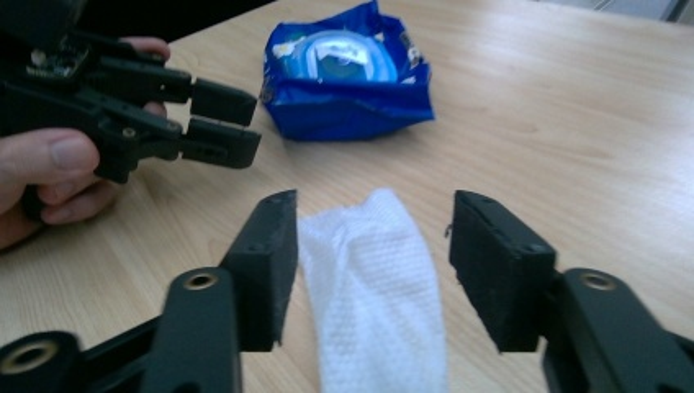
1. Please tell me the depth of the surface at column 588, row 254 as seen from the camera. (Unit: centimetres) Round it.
19 centimetres.
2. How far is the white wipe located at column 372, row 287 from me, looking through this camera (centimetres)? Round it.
Maybe 18 centimetres.
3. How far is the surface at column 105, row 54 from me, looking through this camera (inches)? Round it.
Estimated at 8 inches.
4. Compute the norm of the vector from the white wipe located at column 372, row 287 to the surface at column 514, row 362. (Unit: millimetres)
Roughly 71 millimetres in a straight line.
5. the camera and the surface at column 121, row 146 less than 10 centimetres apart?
nope
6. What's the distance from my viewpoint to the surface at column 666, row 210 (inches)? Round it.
About 8 inches from the camera.
